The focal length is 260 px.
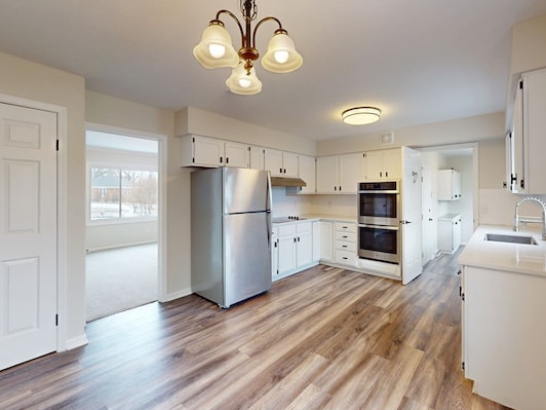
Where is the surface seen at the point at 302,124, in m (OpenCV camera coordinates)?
(0.47, -1.26, 3.96)

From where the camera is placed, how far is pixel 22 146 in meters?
2.24

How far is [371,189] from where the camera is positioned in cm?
416

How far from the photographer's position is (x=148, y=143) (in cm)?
601

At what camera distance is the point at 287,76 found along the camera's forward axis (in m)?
2.34

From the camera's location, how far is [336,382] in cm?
193

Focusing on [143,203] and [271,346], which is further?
[143,203]

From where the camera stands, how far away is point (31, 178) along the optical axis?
2.29 m

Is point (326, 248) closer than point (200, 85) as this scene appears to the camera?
No

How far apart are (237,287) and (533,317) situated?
2.70 metres

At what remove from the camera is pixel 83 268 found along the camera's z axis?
102 inches

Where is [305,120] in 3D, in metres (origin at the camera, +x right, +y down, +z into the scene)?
(0.49, -1.25, 3.73)

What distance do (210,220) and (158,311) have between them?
1.20 m

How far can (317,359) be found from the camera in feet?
7.20

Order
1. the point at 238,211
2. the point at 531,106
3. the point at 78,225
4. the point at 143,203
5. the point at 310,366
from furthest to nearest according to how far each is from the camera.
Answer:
the point at 143,203, the point at 238,211, the point at 78,225, the point at 310,366, the point at 531,106

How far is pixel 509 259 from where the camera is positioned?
1752 mm

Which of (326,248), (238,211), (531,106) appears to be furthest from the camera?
(326,248)

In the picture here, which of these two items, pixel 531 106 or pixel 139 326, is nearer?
pixel 531 106

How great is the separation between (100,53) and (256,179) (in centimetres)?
200

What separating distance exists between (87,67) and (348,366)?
10.8 ft

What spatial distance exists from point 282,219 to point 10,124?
3.62m

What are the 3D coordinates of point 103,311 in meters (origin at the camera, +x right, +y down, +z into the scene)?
(-1.98, 1.24, 3.27)

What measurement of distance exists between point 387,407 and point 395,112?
3.11 m
